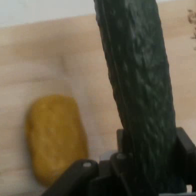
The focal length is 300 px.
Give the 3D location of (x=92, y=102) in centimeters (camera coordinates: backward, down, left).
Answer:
(-34.0, 0.5, 0.6)

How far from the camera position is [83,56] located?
1.142 feet

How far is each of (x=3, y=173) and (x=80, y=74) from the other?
0.14 m

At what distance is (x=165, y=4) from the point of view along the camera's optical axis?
0.36 meters

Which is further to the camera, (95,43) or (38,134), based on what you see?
(95,43)

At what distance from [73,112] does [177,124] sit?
11.9 centimetres

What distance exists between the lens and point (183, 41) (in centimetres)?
35.5

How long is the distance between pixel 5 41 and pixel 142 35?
24.2 centimetres

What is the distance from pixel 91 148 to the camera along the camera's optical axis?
0.33 metres

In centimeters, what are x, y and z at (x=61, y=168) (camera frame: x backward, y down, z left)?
(-27.5, 6.4, 3.3)

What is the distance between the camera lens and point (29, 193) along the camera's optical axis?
32.2cm

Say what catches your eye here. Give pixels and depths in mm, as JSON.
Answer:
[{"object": "cucumber", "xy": [136, 75], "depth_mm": 149}]

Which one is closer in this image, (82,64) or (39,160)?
(39,160)

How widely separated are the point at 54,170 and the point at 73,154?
0.02 metres

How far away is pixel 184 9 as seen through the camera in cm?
36.1

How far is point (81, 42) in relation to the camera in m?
0.35

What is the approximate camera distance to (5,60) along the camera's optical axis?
0.34m
